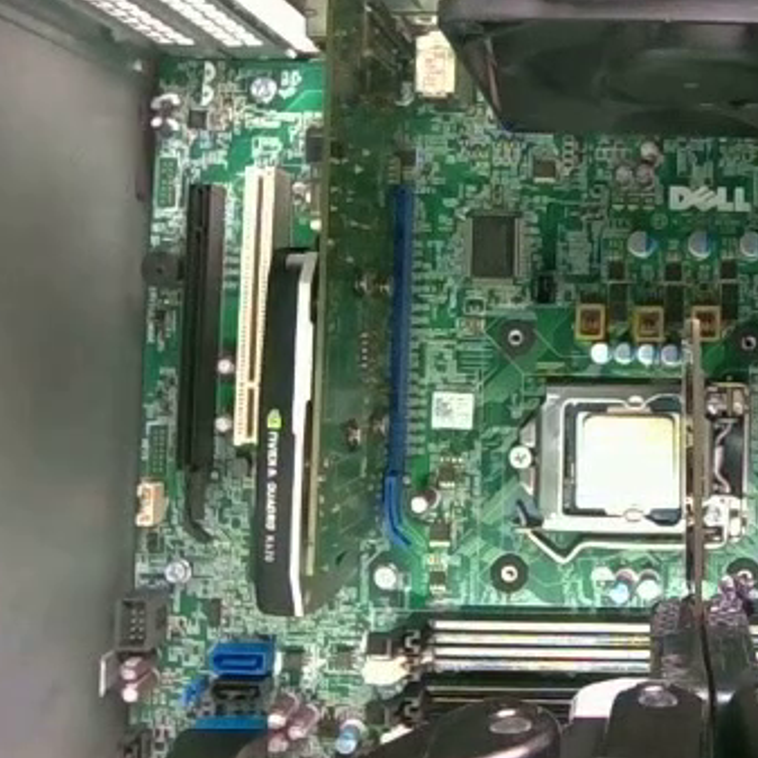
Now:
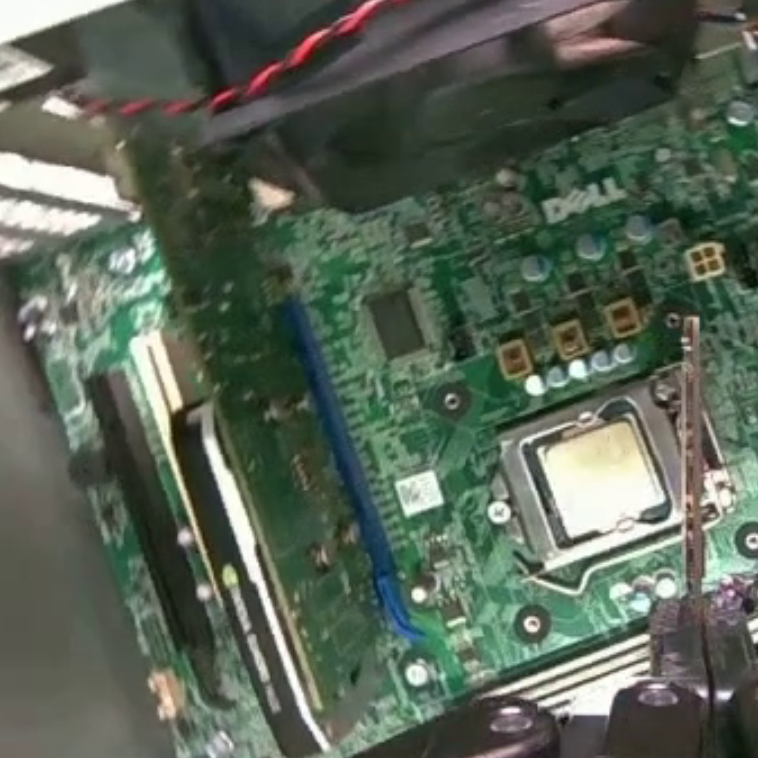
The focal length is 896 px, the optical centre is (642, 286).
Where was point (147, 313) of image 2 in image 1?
[267, 147]
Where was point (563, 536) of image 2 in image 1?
[570, 503]
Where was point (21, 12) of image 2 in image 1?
out of view
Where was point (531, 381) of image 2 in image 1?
[598, 348]
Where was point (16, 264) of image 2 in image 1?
[170, 54]
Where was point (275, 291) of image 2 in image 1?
[396, 172]
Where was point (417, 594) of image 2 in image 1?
[416, 504]
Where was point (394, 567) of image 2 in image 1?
[403, 471]
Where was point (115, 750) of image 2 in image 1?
[88, 537]
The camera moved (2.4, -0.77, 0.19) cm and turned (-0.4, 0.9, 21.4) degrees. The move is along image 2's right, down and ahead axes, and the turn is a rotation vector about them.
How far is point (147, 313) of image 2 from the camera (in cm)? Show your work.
Same point in image 1: (267, 147)
Lens distortion: small
With the camera's turn undone = (267, 147) rotated by (0.4, -0.9, -21.4) degrees = (224, 290)
Disparity in x = 224 - 147 = 77 px
Pixels from centre = 224 - 642 = -418 px
Depth = (focal length * move right - pixels from centre * move ahead) / disparity = (896 * 2.4 - (-418) * 0.19) / 77 = (2150.4 - (-79.42)) / 77 = 2229.82 / 77 = 29.0 cm
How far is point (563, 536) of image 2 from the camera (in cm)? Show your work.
Same point in image 1: (570, 503)
Lens distortion: small
With the camera's turn undone = (570, 503) rotated by (0.4, -0.9, -21.4) degrees = (639, 511)
Disparity in x = 639 - 563 = 76 px
Pixels from centre = 639 - 642 = -3 px
Depth = (focal length * move right - pixels from centre * move ahead) / disparity = (896 * 2.4 - (-3) * 0.19) / 76 = (2150.4 - (-0.57)) / 76 = 2150.97 / 76 = 28.3 cm
